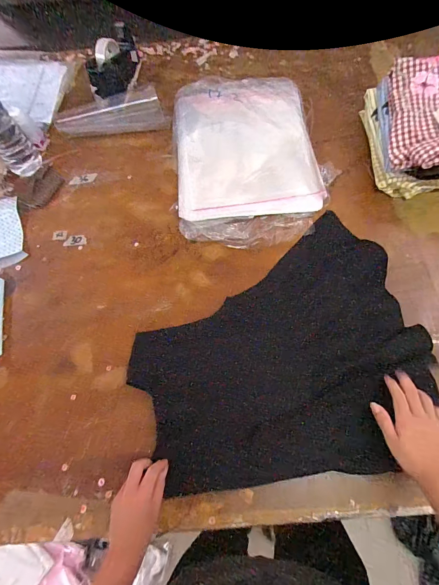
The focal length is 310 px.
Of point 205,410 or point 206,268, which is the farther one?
point 206,268

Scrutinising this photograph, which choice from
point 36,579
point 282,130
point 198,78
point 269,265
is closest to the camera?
point 269,265

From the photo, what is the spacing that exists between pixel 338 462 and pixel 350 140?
28.18 inches

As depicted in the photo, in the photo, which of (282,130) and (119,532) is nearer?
(119,532)

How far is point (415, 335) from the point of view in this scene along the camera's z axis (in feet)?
1.817

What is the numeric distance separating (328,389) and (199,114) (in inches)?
26.62

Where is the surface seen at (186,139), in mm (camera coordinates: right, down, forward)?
(-79, -361, 735)

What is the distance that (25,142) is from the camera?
690mm

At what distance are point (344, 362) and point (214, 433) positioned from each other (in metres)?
0.272

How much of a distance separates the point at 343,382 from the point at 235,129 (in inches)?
23.96

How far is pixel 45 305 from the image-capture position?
2.115 ft

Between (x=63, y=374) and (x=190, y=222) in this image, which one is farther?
(x=190, y=222)

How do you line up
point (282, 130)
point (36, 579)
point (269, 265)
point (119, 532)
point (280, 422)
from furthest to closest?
point (36, 579)
point (282, 130)
point (269, 265)
point (280, 422)
point (119, 532)

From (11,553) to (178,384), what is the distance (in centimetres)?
94.2

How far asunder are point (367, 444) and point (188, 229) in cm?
52.9

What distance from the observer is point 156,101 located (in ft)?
2.731

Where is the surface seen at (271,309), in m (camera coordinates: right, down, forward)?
(0.106, 0.035, 0.637)

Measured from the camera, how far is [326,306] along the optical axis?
2.014ft

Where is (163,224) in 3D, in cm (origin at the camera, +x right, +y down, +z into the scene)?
(-12.7, -15.3, 70.5)

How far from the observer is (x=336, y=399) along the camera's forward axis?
552 millimetres

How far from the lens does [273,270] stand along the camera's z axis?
652 mm

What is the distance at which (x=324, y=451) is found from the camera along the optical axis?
52.6 centimetres

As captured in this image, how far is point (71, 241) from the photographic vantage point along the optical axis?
70.0cm
